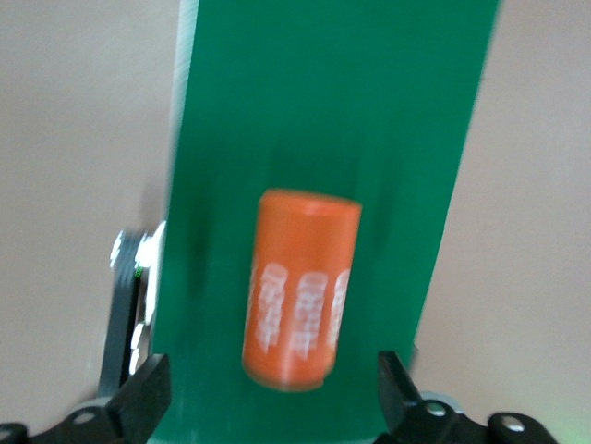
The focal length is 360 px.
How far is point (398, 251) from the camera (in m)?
0.195
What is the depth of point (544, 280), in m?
0.317
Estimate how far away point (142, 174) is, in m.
0.226
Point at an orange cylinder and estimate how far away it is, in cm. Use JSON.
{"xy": [307, 230], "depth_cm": 13.6}
